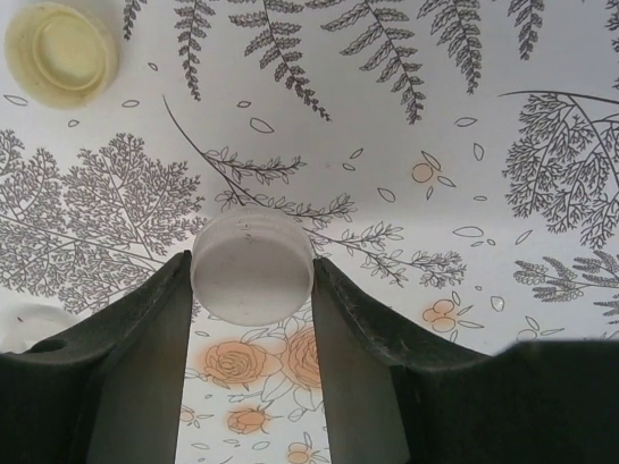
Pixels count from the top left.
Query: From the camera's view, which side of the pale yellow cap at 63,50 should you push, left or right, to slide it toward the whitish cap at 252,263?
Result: left
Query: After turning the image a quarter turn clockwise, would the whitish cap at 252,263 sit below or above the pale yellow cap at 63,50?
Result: below
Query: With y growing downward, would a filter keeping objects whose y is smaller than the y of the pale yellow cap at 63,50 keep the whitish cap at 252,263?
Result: no
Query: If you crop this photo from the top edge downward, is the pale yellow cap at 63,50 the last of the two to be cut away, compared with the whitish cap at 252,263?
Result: no
